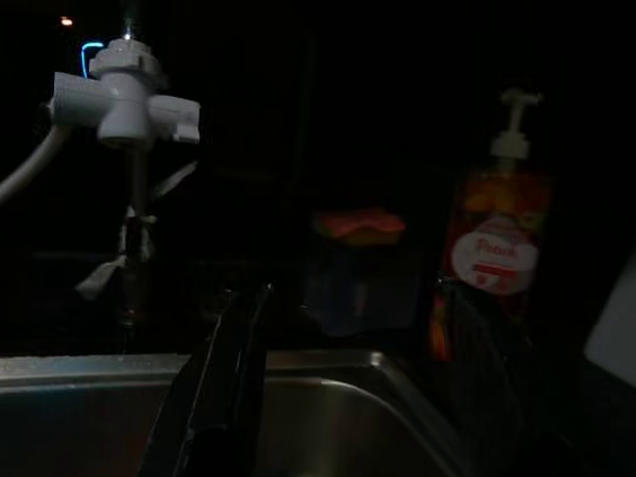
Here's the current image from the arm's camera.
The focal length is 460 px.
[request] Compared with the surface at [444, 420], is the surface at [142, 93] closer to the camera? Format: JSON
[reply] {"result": true}
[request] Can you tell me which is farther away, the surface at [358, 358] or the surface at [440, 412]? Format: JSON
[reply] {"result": "surface at [358, 358]"}
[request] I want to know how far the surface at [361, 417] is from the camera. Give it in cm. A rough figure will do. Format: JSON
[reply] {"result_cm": 45}
